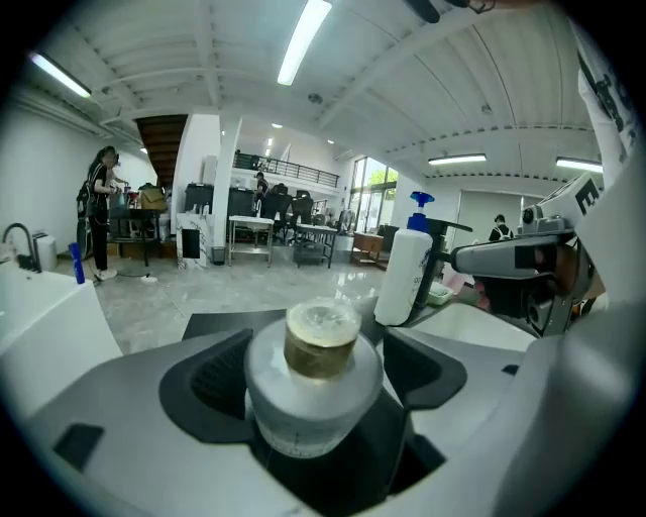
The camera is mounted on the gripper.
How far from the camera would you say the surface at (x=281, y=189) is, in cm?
Approx. 287.2 cm.
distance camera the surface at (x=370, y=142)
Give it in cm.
Approx. 317.0 cm.
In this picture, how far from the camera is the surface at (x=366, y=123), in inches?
Approx. 96.8 in.
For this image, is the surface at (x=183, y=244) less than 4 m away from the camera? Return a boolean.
True
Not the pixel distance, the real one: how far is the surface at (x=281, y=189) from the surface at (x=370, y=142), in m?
Approx. 2.508 m.
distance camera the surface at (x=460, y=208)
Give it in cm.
Approx. 363.5 cm.
